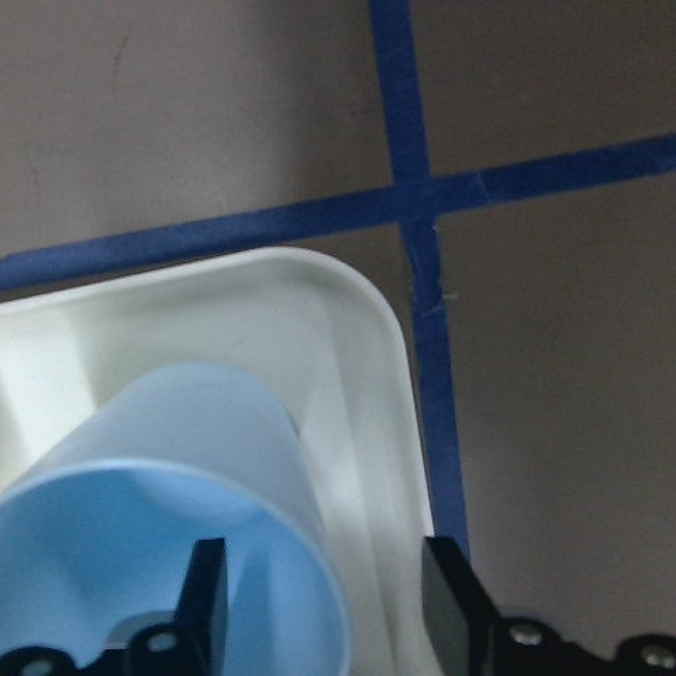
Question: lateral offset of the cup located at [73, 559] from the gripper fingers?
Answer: left: 0.061 m

